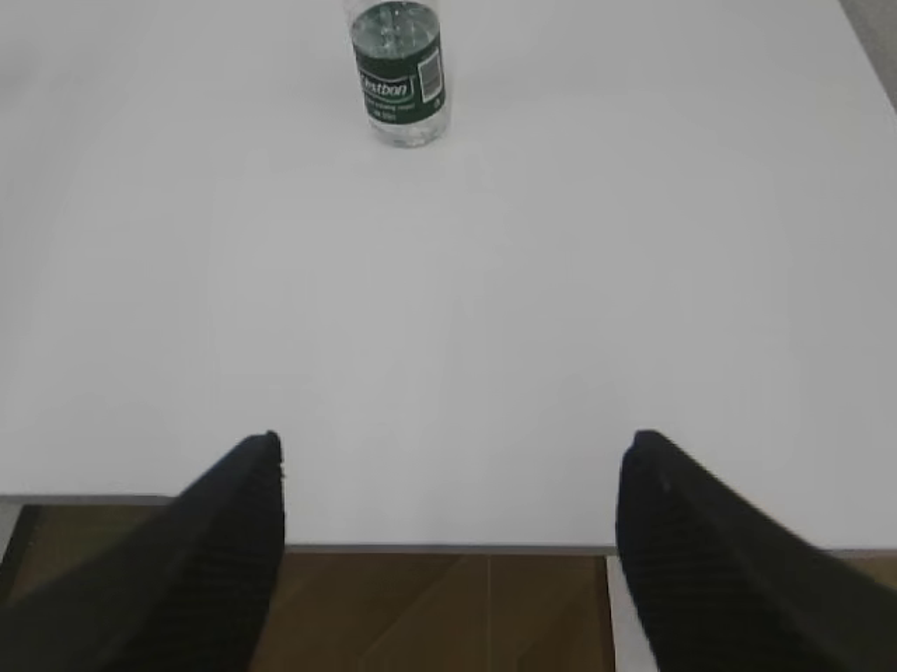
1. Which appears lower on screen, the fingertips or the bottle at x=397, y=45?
the fingertips
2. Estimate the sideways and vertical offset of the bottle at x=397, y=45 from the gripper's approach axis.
0.9 inches to the left; 1.8 inches up
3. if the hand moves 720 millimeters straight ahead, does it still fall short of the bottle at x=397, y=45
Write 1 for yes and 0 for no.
0
